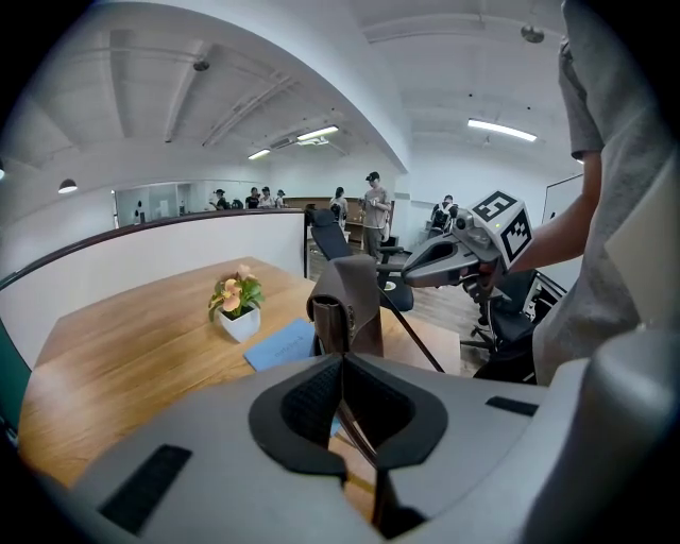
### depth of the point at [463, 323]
About 61.8 in

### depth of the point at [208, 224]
About 24.6 in

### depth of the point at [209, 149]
About 145.3 in

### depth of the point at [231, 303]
About 10.0 in

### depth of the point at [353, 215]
About 178.9 in

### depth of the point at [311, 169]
About 187.7 in

